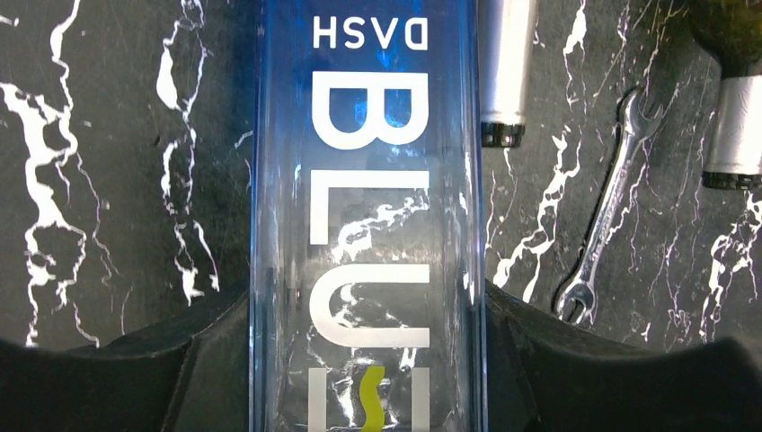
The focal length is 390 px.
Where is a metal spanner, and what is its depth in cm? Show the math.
Position in the image: (639, 126)
Endpoints: (577, 302), (641, 112)
Size in the image = √((641 − 577)² + (302 − 112)²) = 200 px
Physical size ≈ 14.1 cm
Distance = focal length × physical size ÷ size in the image = 390 × 14.1 ÷ 200 = 27.5 cm
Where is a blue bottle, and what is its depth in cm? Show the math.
Position in the image: (368, 265)
Endpoints: (252, 216), (480, 216)
Size in the image = 480 − 252 = 228 px
Physical size ≈ 5.6 cm
Distance = focal length × physical size ÷ size in the image = 390 × 5.6 ÷ 228 = 9.6 cm
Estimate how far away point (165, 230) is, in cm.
19.5
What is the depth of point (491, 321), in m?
0.095
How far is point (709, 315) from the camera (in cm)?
34.0
